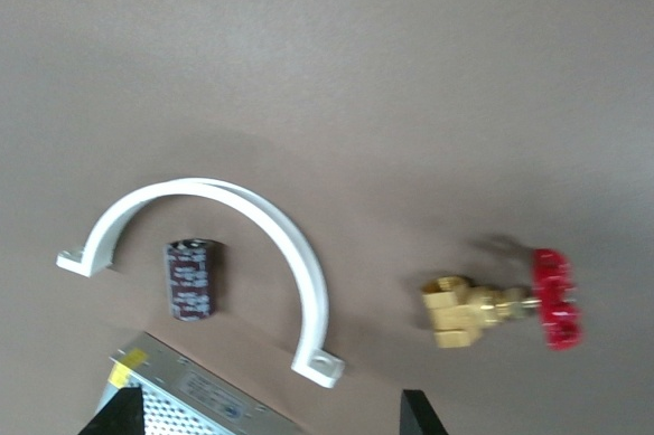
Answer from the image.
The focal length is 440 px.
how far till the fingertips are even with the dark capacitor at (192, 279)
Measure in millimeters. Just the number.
104
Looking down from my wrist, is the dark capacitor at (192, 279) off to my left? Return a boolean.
true
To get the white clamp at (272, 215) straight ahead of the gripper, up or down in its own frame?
up
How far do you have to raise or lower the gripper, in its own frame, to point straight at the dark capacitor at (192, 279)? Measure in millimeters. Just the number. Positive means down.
-35
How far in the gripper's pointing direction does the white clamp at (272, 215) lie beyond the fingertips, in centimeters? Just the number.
9.5
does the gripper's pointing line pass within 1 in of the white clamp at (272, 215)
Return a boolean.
false
